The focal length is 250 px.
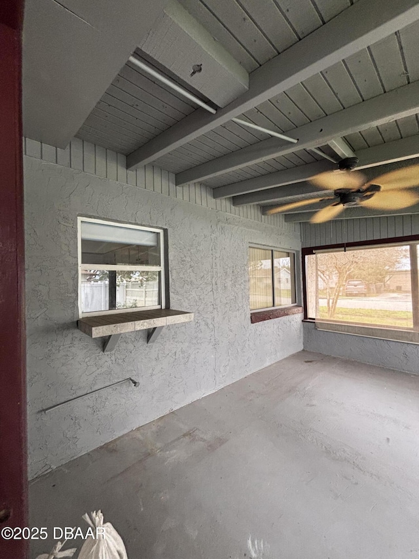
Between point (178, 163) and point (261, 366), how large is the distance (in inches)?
133

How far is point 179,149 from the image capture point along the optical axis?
2418 millimetres

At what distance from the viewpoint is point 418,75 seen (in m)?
1.49

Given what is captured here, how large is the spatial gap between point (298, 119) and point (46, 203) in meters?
2.13

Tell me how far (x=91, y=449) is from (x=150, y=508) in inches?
35.0

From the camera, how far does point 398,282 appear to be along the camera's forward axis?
4.17 metres

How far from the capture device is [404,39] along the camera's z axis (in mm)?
1282

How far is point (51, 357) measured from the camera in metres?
2.08

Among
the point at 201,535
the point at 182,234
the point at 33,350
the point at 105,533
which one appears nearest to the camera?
the point at 105,533

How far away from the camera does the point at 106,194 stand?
2422 mm

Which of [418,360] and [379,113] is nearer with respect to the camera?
[379,113]

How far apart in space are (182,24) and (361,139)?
5.80 ft

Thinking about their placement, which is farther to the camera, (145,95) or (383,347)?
(383,347)

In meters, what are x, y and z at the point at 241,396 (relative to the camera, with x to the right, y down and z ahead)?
(0.42, 1.55, 3.31)

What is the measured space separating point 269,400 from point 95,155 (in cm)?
339

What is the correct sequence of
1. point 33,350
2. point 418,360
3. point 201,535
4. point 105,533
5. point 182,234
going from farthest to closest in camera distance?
point 418,360 → point 182,234 → point 33,350 → point 201,535 → point 105,533

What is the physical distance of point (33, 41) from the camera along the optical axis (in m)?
1.07

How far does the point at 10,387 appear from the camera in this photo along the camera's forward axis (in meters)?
0.59

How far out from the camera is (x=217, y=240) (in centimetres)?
353

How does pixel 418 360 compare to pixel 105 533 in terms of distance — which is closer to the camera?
pixel 105 533

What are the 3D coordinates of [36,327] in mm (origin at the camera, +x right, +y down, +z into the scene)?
(-1395, 392, 2021)

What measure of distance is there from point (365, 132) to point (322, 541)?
2.90 m

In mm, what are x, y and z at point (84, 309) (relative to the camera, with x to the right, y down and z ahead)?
(-1162, 279, 2316)
